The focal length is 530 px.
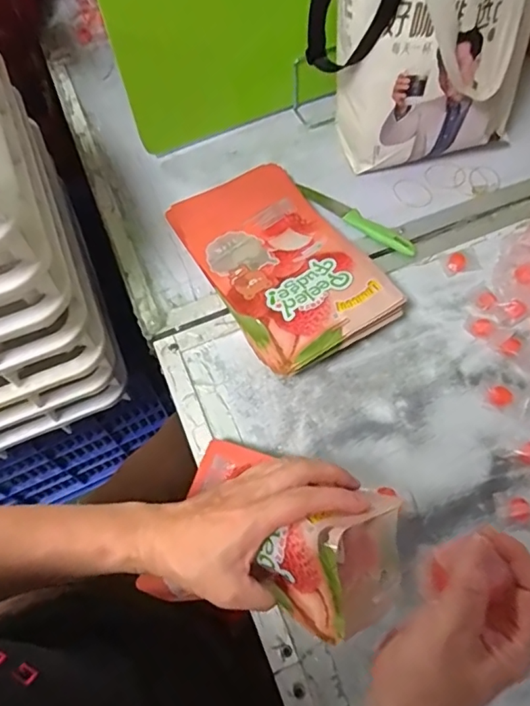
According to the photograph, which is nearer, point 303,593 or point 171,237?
point 303,593

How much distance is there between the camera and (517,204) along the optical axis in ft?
2.226

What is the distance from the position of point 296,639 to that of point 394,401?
0.251 meters

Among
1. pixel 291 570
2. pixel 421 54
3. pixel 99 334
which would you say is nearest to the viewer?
pixel 291 570

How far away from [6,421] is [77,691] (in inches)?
19.27

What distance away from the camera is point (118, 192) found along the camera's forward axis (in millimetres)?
716

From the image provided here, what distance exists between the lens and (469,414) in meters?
0.557

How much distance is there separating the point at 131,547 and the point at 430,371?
364 millimetres

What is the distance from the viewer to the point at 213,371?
59.6 cm

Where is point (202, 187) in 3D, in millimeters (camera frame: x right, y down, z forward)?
(-85, -226, 717)

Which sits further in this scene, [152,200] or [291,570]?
[152,200]

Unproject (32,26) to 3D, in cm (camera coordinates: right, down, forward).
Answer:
(-37.9, -53.2, 85.8)

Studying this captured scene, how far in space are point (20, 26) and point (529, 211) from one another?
0.820 metres

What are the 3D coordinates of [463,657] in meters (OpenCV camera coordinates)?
(0.110, 0.169, 0.293)

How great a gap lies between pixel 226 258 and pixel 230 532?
357mm

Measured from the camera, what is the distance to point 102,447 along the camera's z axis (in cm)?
103.9

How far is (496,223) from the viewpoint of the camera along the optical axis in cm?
66.8

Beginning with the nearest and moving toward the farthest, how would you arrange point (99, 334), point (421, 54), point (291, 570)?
1. point (291, 570)
2. point (421, 54)
3. point (99, 334)

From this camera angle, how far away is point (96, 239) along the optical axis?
1.043m

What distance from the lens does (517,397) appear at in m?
0.552

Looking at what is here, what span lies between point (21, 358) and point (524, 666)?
0.549m

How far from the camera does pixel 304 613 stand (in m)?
0.362

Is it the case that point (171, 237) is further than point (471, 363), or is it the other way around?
point (171, 237)
